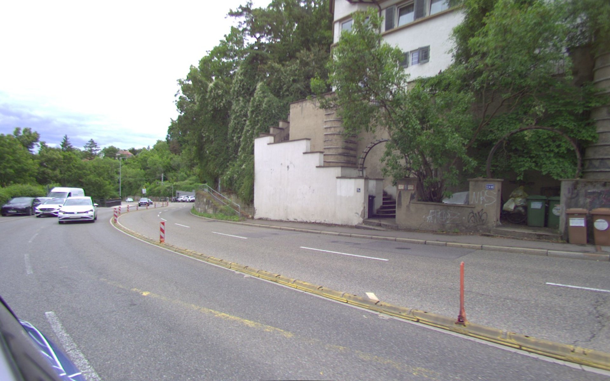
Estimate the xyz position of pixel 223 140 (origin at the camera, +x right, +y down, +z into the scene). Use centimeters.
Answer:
(-712, -436, 2926)

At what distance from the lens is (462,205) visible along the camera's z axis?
10.8 metres

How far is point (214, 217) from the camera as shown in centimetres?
2370

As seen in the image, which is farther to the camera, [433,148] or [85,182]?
[85,182]

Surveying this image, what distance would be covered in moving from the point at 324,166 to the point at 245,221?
672 cm

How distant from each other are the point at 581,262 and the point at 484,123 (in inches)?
188

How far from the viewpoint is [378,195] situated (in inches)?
582

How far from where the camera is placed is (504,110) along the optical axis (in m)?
12.7

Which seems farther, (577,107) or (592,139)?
(577,107)

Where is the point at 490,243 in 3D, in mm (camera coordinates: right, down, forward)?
(5324, 1477, 8896)

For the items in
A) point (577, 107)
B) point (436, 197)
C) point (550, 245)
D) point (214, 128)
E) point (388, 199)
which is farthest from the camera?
point (214, 128)

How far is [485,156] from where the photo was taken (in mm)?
11715

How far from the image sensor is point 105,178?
59146 mm

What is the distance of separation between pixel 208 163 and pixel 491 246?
28.3 m

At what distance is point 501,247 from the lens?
8513 millimetres

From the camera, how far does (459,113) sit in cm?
1036

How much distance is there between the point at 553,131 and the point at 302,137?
12515 millimetres

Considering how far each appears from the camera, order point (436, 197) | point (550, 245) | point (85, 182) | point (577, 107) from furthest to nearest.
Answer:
point (85, 182), point (436, 197), point (577, 107), point (550, 245)

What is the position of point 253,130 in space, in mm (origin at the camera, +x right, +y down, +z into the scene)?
(-3730, -4616, 25251)

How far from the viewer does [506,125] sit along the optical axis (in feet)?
35.1

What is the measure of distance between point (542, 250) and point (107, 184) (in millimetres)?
66982

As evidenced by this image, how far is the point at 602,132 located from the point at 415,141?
551cm

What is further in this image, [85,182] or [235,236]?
[85,182]
